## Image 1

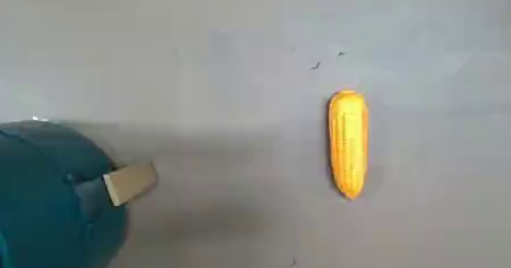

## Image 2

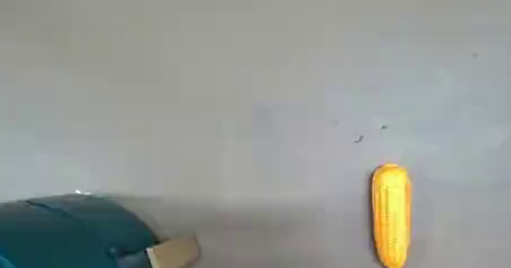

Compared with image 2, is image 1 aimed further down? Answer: Yes
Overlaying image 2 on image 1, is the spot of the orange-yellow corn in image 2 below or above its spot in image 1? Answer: Below
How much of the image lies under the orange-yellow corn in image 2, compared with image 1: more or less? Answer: Less
